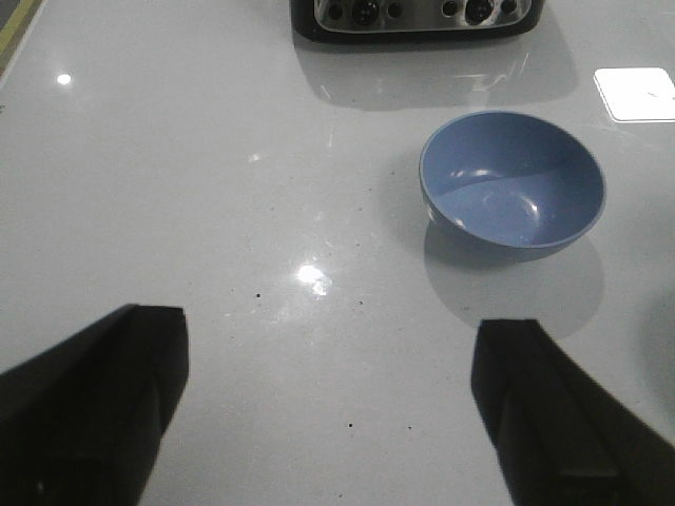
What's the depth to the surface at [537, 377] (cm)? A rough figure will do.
9 centimeters
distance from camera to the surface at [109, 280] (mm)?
403 millimeters
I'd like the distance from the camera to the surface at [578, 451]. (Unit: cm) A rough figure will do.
7 centimeters
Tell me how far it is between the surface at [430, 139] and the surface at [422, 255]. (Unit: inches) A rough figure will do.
4 inches
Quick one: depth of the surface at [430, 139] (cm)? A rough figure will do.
41 centimeters
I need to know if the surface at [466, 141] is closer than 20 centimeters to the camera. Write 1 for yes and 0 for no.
0
